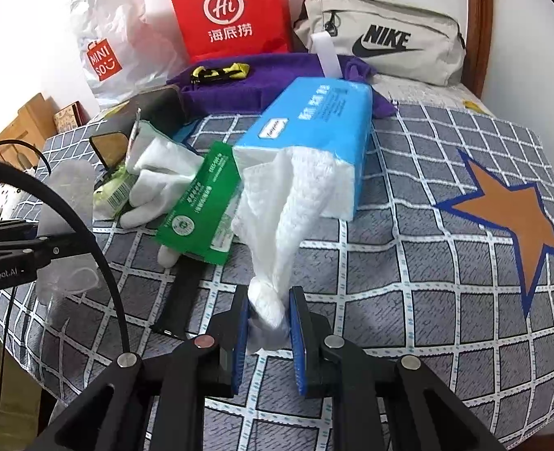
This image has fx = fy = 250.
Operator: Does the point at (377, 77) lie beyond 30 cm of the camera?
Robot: yep
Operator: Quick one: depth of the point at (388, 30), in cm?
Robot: ~33.3 cm
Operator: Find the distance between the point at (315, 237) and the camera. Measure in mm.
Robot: ~182 mm
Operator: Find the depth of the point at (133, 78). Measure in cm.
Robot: ~42.2 cm
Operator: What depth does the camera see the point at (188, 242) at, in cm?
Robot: ~17.2 cm
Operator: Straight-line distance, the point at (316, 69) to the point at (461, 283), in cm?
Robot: ~42.4 cm
